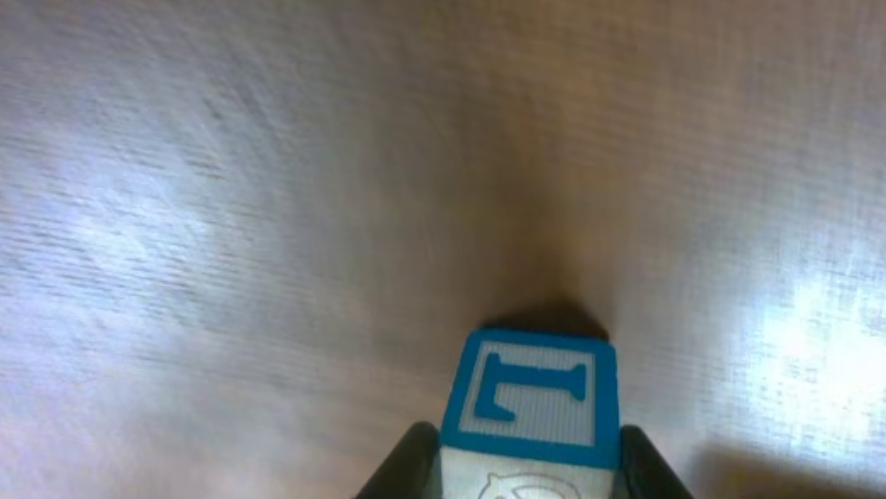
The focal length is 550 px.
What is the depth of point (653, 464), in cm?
7.7
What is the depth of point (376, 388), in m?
0.126
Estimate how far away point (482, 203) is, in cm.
9.8
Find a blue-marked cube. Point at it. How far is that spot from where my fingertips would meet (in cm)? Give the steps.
Where the fingertips would meet: pixel (523, 453), depth ≈ 9.5 cm
Blue-marked cube: pixel (535, 403), depth ≈ 9.1 cm
Forward = object depth − fingertip depth = 9.1 − 9.5 = -0.4 cm
Right of the fingertips ≈ 0.2 cm
Down from the fingertips ≈ -1.0 cm
Distance = √(forward² + right² + down²) = √((-0.4)² + 0.2² + (-1.0)²) = 1.1 cm
